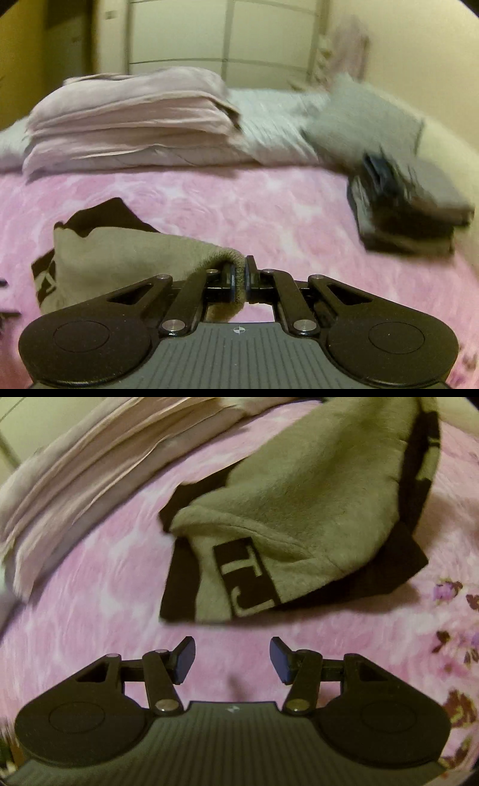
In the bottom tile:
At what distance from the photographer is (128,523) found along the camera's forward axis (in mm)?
408

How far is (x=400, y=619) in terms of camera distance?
16.9cm

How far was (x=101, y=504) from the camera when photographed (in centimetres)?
42.5

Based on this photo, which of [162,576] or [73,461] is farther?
[73,461]

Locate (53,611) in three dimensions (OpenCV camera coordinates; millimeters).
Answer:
(-375, 53, 350)

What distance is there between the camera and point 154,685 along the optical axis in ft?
0.230

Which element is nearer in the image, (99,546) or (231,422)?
(99,546)

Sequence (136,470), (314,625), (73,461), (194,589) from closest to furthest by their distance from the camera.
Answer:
(314,625)
(194,589)
(73,461)
(136,470)

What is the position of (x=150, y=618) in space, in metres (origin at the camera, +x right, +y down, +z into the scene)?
(-0.105, 0.041, 0.267)

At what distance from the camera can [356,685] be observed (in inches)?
2.51

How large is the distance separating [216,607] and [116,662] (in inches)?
6.06

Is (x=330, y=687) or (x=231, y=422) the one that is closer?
(x=330, y=687)

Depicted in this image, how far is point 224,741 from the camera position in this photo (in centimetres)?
4.6

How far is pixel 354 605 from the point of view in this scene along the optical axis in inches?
7.63

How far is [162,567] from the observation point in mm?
312

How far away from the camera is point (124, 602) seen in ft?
0.969

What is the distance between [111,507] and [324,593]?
1.603 feet

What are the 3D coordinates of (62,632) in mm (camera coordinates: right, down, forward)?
(-310, 84, 309)

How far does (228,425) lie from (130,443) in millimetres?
289

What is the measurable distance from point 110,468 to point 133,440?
0.087 m

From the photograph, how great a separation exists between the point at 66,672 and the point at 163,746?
0.343m

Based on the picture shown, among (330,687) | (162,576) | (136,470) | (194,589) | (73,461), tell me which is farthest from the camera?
(136,470)

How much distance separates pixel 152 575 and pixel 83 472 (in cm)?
33.4
